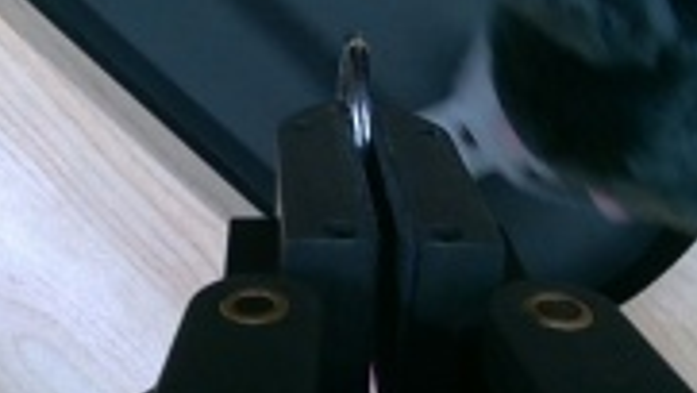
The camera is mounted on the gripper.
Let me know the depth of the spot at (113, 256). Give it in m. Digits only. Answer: 0.28
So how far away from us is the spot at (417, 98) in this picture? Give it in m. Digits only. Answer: 0.28
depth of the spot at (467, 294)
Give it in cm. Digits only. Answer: 8
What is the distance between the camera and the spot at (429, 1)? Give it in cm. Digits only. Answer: 28
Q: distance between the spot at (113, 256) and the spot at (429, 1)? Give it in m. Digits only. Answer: 0.14
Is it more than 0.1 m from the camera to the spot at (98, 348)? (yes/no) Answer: Yes.
